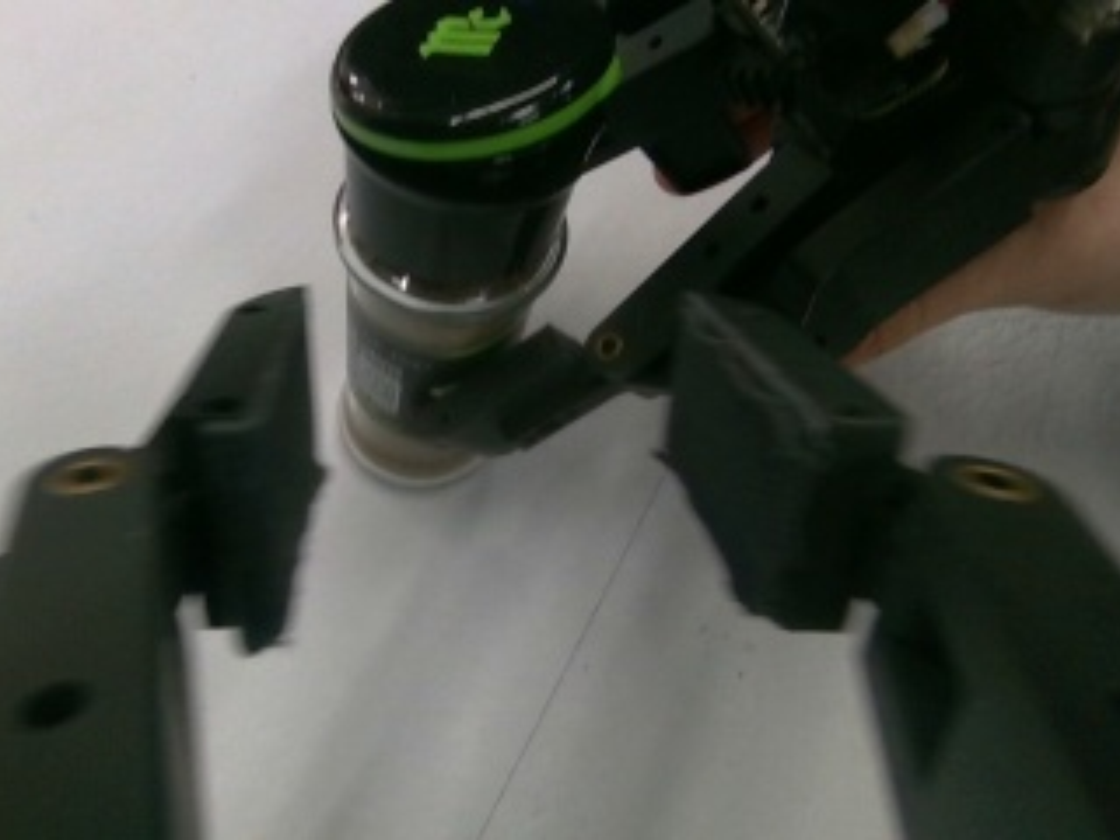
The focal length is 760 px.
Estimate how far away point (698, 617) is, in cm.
18.5
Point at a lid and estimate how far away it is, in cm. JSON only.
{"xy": [470, 78], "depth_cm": 10.3}
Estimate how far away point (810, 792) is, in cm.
16.8
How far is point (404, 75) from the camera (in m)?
0.104
